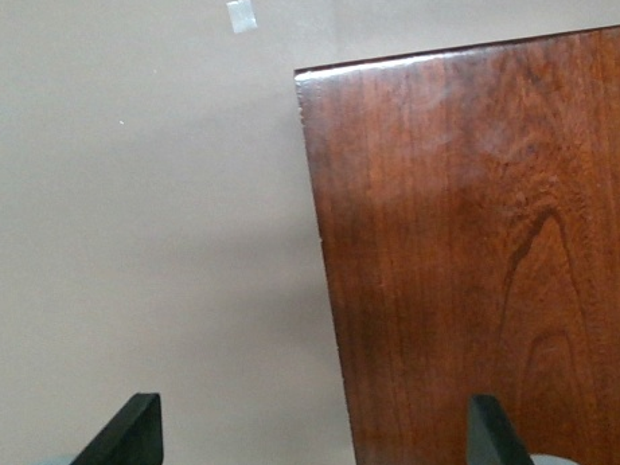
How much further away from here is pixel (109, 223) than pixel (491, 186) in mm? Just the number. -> 238
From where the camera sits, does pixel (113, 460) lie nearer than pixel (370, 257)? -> Yep.
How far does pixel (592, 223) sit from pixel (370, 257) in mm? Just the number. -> 154
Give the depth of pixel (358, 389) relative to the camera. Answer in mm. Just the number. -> 382
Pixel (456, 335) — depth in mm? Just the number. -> 368
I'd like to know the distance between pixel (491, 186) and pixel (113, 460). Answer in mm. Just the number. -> 285
